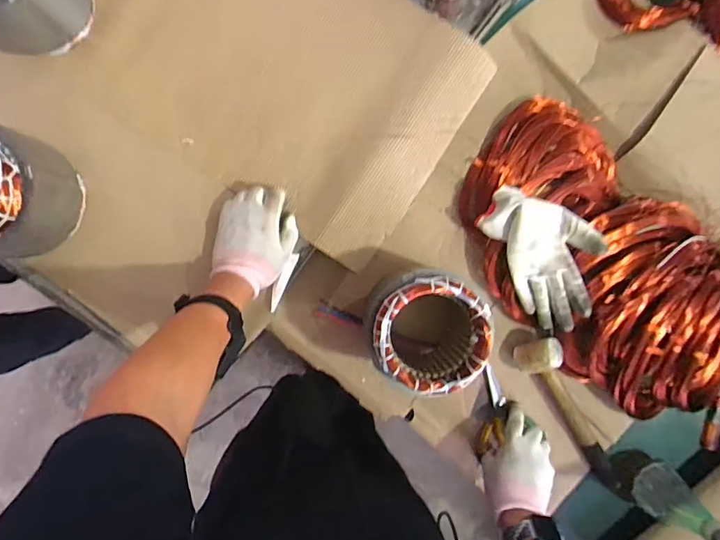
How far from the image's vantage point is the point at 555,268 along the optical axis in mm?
643

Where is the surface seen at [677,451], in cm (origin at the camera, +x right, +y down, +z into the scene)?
(52.7, 30.0, 75.3)

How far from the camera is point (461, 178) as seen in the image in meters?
0.691

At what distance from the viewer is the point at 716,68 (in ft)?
2.115

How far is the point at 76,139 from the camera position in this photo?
0.625 metres

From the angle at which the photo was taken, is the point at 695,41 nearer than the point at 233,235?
No

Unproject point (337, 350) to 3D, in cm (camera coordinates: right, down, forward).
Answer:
(-3.4, 12.4, 70.4)

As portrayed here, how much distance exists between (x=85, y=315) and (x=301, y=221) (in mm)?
328

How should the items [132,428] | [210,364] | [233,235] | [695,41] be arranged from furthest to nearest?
[695,41]
[233,235]
[210,364]
[132,428]

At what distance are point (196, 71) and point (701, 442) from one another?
97.0 cm

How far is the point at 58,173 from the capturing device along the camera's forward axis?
55.5cm

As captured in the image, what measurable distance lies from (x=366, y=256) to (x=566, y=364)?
0.342 metres

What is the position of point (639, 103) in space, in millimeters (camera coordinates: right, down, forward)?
(404, -241, 658)

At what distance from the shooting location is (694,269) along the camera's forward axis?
0.663 metres

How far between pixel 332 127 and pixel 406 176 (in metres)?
0.124

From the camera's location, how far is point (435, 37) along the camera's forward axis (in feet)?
2.022

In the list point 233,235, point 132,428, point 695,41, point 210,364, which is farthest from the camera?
point 695,41

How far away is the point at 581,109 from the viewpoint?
660 millimetres

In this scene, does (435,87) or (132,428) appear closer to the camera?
(132,428)

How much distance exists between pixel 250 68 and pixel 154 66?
13.2cm

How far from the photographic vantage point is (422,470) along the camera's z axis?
5.163 ft

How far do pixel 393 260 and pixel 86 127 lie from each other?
1.518ft

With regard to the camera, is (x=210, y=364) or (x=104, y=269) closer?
(x=210, y=364)
